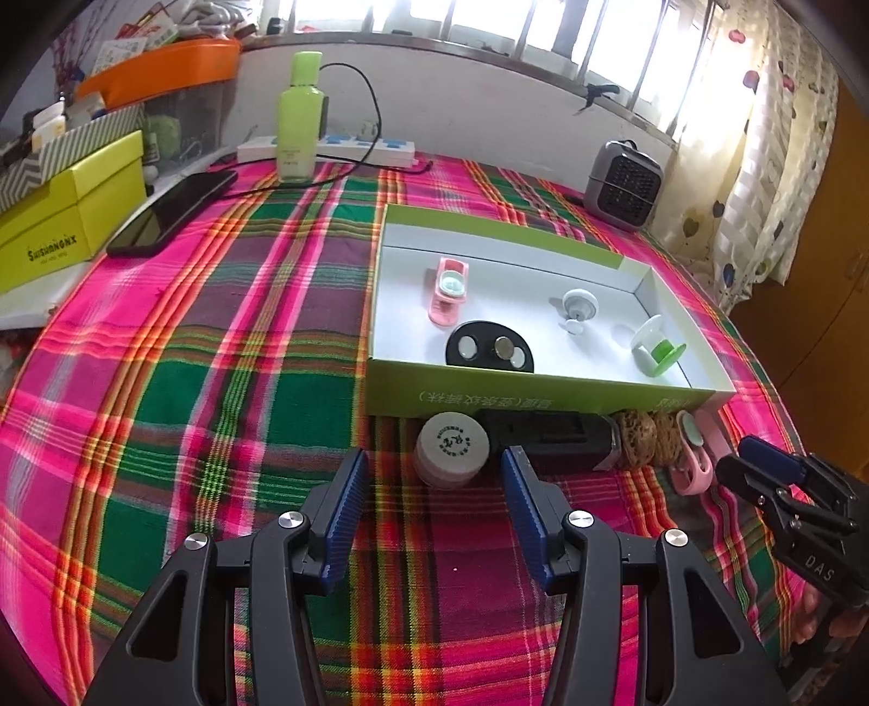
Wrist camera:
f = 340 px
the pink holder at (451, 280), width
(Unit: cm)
~2 centimetres

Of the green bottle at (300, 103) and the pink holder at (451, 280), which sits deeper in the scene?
the green bottle

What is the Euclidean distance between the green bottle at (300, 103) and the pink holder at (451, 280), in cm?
~27 centimetres

